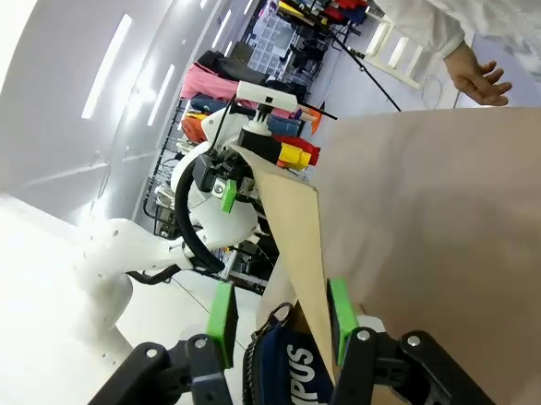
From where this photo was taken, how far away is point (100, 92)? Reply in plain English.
The distance from the camera to point (100, 92) is 289.3 centimetres.
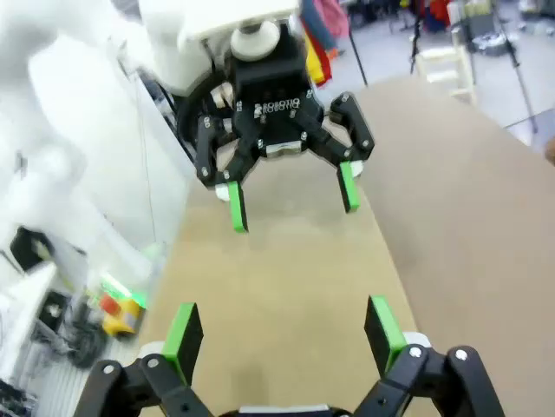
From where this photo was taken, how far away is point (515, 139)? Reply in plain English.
The distance from the camera to point (515, 139) is 36.6 centimetres.
